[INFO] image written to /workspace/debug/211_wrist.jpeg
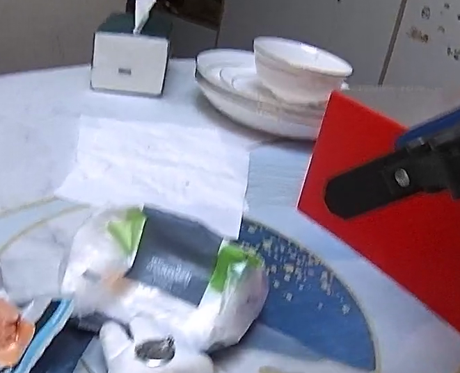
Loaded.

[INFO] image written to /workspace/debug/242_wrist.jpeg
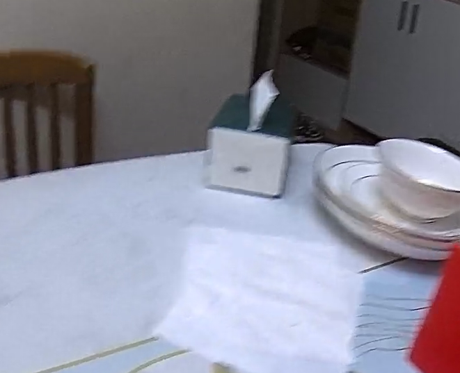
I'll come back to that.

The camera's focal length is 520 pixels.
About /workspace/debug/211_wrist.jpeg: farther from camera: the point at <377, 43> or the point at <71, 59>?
the point at <377, 43>
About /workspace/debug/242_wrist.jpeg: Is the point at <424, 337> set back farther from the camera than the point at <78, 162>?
nope
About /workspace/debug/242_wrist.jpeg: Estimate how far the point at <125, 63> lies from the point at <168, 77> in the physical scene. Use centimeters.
13.0 centimeters
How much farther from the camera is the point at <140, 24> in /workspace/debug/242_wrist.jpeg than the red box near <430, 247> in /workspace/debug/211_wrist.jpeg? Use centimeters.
87.8 centimeters
